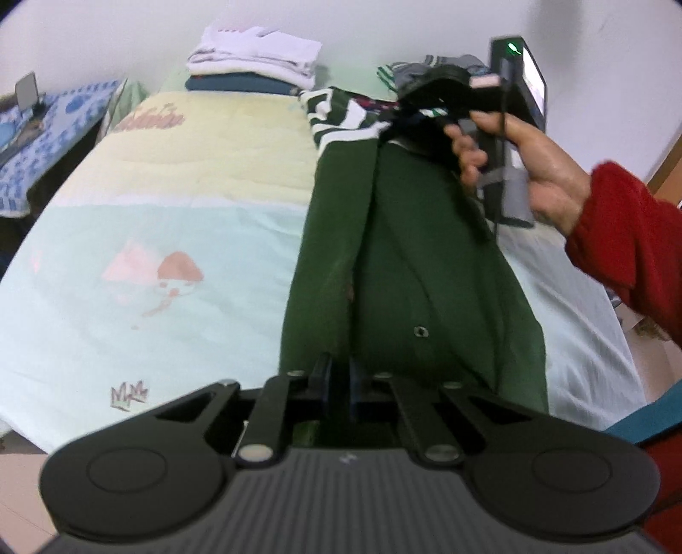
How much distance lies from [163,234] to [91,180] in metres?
0.166

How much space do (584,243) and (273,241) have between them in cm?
27.2

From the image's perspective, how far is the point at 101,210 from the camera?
259 mm

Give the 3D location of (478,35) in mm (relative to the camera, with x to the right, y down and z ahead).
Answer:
(322, -625, 567)

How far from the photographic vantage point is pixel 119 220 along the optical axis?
0.256 m

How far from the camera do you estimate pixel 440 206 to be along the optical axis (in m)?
0.337

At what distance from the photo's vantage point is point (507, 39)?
201 millimetres

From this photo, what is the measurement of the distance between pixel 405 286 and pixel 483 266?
0.282ft

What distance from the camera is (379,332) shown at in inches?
9.60

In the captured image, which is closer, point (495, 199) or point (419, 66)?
point (495, 199)

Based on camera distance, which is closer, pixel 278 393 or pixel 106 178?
pixel 278 393

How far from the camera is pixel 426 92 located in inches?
10.28

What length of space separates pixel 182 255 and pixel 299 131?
26.9 centimetres

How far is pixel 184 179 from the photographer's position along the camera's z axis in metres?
0.311

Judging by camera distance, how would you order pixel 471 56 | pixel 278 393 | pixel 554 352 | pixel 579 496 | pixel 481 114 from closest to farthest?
pixel 579 496 < pixel 278 393 < pixel 481 114 < pixel 554 352 < pixel 471 56

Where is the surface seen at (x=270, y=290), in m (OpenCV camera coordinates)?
(-0.065, 0.005, 0.254)

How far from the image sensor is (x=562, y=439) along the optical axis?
0.174 feet

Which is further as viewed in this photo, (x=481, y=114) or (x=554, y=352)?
(x=554, y=352)

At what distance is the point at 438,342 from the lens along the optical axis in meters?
0.246

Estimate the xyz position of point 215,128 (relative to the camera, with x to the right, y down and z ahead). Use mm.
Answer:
(-194, -224, 388)

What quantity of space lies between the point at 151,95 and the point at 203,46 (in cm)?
13.6

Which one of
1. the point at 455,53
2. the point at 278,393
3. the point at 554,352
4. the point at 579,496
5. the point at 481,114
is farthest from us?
the point at 455,53

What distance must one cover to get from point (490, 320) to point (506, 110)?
18.4 cm
